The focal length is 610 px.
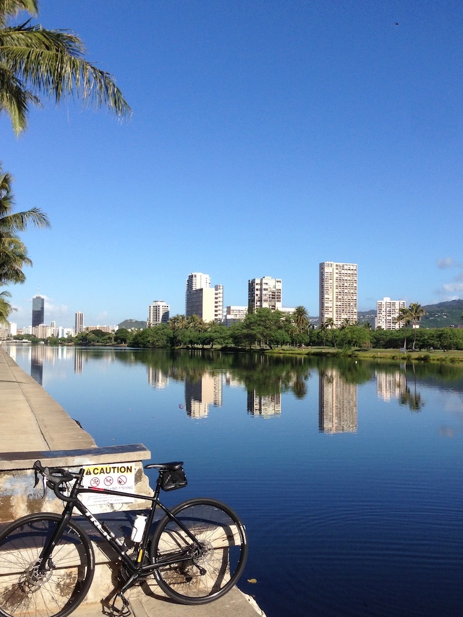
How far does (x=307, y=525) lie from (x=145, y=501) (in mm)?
4831

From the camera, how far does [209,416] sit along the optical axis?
79.7 ft

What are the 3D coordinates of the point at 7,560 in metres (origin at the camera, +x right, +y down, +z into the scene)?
(-1.58, 1.78, 4.29)

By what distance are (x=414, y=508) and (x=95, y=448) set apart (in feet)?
23.0

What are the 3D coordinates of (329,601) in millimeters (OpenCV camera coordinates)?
(1213, 3642, 7595)

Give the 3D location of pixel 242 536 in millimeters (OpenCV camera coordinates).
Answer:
(93, 1903, 5099)

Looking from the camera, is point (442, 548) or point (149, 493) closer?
point (149, 493)

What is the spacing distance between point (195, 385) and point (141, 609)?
1407 inches

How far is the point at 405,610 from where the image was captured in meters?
7.40

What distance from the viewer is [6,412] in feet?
50.8

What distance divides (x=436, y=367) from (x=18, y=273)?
158 feet

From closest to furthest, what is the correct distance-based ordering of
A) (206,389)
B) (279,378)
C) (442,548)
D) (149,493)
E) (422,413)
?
(149,493), (442,548), (422,413), (206,389), (279,378)

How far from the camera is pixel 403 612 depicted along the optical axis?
24.1ft

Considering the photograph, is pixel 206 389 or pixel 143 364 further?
pixel 143 364

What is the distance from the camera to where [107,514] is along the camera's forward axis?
5.23 metres

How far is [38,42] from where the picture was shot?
1564cm

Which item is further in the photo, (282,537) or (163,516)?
(282,537)

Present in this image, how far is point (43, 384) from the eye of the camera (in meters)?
40.0

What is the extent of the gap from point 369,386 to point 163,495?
107 ft

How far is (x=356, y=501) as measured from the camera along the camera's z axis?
1207cm

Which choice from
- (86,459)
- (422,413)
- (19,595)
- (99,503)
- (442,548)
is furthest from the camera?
(422,413)

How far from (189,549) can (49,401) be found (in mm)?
15328

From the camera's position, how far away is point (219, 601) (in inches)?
194
